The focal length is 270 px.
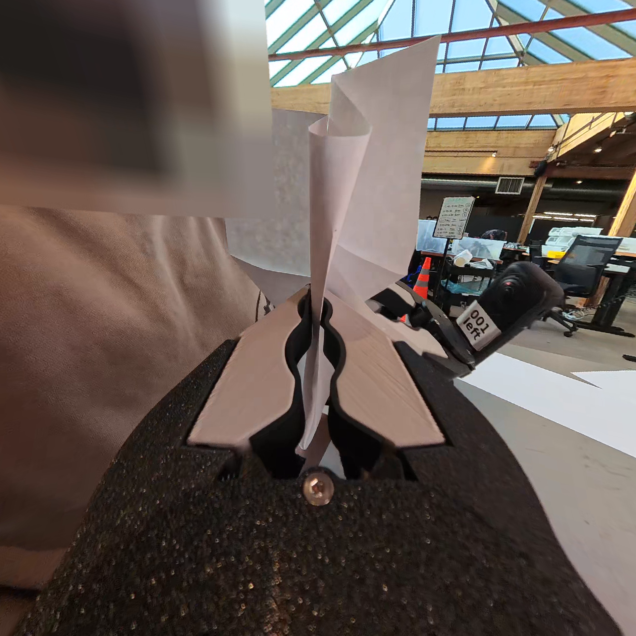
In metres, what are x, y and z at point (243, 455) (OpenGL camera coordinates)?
(-0.017, -0.032, -0.062)

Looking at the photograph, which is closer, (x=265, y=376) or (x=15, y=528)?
(x=265, y=376)

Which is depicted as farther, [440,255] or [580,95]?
[580,95]

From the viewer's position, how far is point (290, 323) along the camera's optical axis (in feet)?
0.347

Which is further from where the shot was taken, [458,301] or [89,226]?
[458,301]

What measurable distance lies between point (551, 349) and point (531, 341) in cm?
18.1

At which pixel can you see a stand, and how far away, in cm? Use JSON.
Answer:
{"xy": [452, 217], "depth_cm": 215.9}

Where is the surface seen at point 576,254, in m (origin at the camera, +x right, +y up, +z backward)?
(3.061, 0.751, -3.159)

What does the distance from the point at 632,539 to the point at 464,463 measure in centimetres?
36.8

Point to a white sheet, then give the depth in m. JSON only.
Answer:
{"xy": [550, 392], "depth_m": 0.488}

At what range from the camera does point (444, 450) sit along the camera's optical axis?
0.205 ft

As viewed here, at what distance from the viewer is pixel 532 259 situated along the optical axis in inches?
157.99

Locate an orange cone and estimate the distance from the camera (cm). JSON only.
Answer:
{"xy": [423, 279], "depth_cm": 272.6}

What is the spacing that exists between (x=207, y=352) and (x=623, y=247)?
4725 mm

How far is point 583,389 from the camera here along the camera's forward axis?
1.677ft

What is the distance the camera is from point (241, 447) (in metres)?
0.063

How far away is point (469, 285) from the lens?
270.6cm

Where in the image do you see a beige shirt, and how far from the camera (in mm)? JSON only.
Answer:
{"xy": [103, 327], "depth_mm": 199}

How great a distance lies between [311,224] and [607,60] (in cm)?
649.7

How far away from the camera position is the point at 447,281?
2647 mm

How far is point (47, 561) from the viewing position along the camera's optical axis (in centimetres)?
18.7
